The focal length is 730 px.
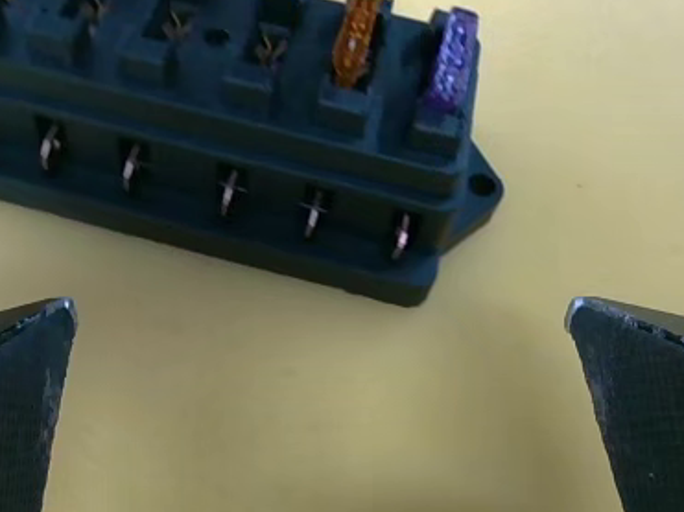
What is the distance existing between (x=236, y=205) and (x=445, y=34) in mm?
44

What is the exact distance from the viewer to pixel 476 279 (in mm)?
135

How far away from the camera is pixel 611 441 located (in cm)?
9.5

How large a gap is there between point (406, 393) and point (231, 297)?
0.111 feet

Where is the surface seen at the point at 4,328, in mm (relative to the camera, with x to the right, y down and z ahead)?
(-37, 8, 75)

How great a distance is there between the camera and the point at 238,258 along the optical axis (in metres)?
0.127

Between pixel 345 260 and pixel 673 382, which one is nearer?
pixel 673 382

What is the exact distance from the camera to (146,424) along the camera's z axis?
10.9 cm

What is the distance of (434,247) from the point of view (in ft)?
0.407

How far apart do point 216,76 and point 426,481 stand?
0.071 meters

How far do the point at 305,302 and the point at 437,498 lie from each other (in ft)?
0.128

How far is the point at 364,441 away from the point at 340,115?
1.99 inches

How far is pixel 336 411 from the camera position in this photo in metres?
0.116

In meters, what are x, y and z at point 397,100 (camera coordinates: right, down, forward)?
(0.009, -0.025, 0.120)

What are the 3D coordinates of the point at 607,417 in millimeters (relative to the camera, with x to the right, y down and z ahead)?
(33, 20, 95)

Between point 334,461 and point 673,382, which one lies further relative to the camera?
point 334,461

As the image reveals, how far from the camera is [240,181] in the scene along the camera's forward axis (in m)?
0.119

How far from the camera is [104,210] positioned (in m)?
0.123

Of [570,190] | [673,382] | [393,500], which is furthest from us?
[570,190]

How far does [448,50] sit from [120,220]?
0.203 ft

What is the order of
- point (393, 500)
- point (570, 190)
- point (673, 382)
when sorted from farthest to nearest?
point (570, 190)
point (393, 500)
point (673, 382)

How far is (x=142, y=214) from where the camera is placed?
0.122 m
